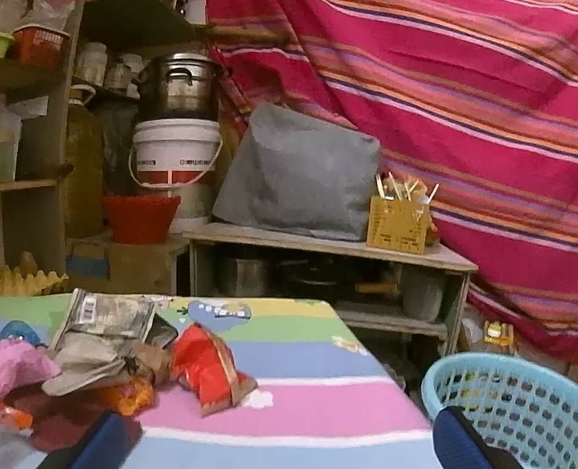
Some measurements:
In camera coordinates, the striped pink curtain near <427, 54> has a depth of 116.8 centimetres.
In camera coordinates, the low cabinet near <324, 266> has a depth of 107.7 centimetres.
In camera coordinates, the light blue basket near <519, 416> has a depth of 40.3 centimetres.
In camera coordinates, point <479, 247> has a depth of 121.1 centimetres.
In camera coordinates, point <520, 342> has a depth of 130.6 centimetres.
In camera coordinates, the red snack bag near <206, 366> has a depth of 33.9 centimetres.
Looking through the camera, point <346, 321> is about 99.0 centimetres away.
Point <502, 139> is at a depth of 117.6 centimetres.
